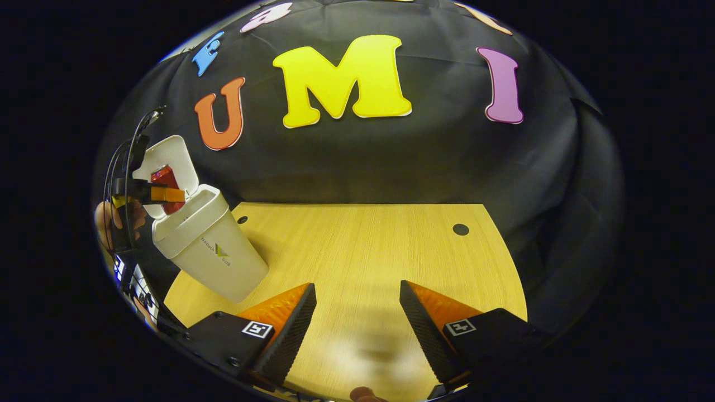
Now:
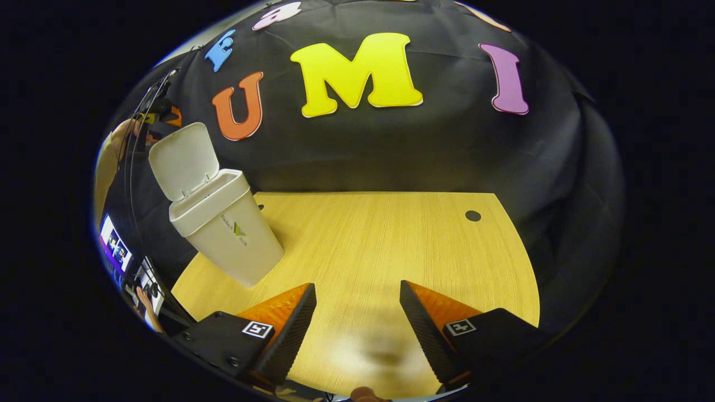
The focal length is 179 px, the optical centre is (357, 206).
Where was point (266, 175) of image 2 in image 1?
[249, 185]
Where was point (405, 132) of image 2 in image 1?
[391, 143]
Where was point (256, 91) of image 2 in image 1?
[237, 99]
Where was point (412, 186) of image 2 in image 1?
[398, 198]
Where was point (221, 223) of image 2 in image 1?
[202, 245]
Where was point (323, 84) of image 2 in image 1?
[305, 91]
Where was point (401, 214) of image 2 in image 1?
[387, 227]
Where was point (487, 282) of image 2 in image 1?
[474, 297]
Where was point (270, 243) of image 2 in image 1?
[253, 261]
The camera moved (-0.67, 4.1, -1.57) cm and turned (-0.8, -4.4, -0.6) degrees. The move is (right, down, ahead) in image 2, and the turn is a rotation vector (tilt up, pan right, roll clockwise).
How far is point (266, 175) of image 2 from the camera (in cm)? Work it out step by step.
Match in image 1: (249, 185)
Lens distortion: too large to triangulate
Depth by eye ~ 68.0 cm
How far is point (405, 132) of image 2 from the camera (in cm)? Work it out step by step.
Match in image 1: (391, 143)
Lens distortion: too large to triangulate
Depth by eye ~ 46.8 cm
